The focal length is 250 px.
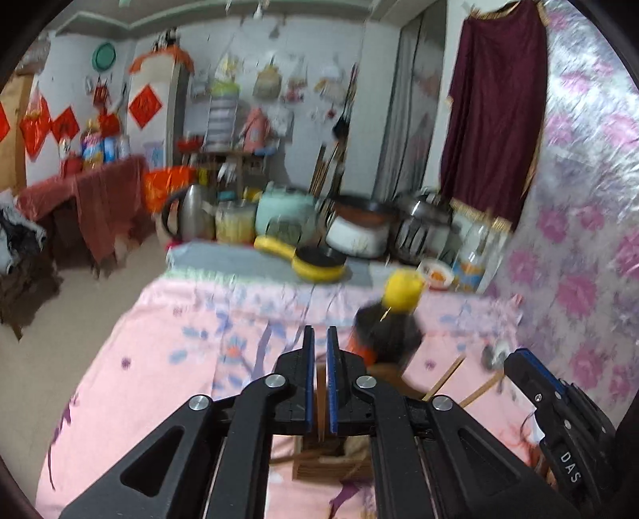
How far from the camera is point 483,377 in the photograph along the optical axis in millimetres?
417

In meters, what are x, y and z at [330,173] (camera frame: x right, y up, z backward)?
(0.093, 0.925, -2.174)

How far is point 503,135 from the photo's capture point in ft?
1.840

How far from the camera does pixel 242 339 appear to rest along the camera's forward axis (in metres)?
0.455

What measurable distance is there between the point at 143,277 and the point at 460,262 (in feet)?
5.924

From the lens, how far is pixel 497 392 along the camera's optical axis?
38.0 cm

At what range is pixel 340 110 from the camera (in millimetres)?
1911

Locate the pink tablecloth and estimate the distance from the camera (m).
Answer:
[160, 359], 0.366 m

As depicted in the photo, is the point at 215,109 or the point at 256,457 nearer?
the point at 256,457

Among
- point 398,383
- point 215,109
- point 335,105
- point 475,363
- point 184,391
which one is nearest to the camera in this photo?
point 398,383

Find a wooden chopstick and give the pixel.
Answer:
[320,407]

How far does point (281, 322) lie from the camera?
0.511 meters

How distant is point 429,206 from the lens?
837 mm

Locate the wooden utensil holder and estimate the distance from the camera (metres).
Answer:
(328,465), 0.201 metres

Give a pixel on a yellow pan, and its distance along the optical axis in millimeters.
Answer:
(316, 263), 681 millimeters

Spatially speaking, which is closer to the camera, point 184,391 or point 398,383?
point 398,383

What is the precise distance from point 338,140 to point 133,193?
1.811m

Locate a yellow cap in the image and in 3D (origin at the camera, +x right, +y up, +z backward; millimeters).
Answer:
[403, 289], at (73, -15, -210)

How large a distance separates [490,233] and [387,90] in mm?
1762

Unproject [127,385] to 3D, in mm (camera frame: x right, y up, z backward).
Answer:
(-339, -200, -297)

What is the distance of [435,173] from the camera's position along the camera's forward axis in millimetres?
1011

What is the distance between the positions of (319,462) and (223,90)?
2198 millimetres
